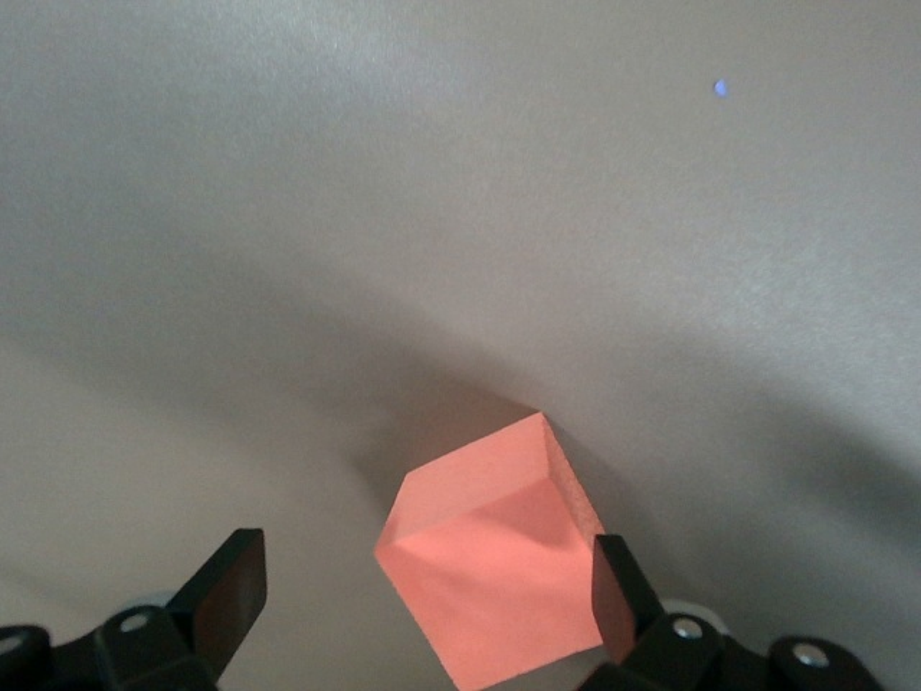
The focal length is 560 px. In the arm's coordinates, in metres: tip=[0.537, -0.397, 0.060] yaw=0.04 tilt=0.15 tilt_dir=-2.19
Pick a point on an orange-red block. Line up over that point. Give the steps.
Orange-red block: at (497, 569)
Where the gripper would land: (433, 549)
Gap right in the image ≈ 0.019 m
Gap up in the image ≈ -0.006 m
Image right, in the arm's axes = (cos(yaw), sin(yaw)) = (cos(0.04), sin(0.04)) = (0.999, 0.040)
Image up, in the arm's axes = (-sin(yaw), cos(yaw)) = (-0.040, 0.999)
Move = gap right · image right + gap up · image up = 0.019 · (0.999, 0.040) + (-0.006) · (-0.040, 0.999) = (0.019, -0.005) m
Target = tip + move = (0.537, -0.397) + (0.019, -0.005) = (0.556, -0.402) m
Distance to move = √(0.019² + (-0.005)²) = 0.01965 m
Lined up before moving (within 0.02 m)? 0.01965 < 0.02, so yes
